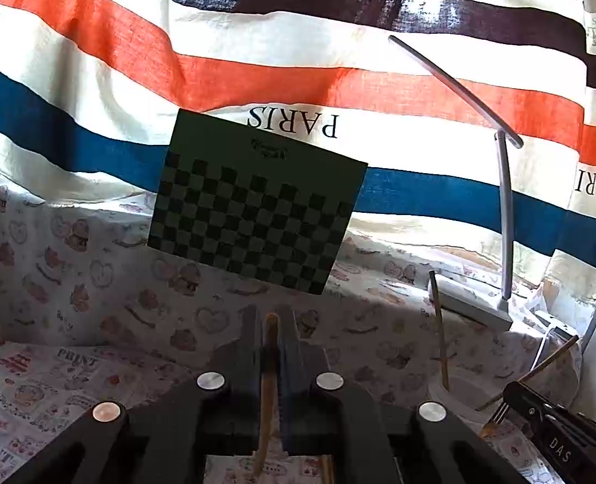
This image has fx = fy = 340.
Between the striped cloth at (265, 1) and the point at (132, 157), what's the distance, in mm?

Straight line: 231 millimetres.

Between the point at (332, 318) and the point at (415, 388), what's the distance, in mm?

Straight line: 168 millimetres.

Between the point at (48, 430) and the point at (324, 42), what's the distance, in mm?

Straight line: 484 millimetres.

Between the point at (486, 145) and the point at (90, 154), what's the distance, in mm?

Straight line: 509 millimetres.

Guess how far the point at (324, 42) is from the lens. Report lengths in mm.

It's about 337 millimetres away.

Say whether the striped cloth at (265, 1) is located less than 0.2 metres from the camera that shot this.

No.

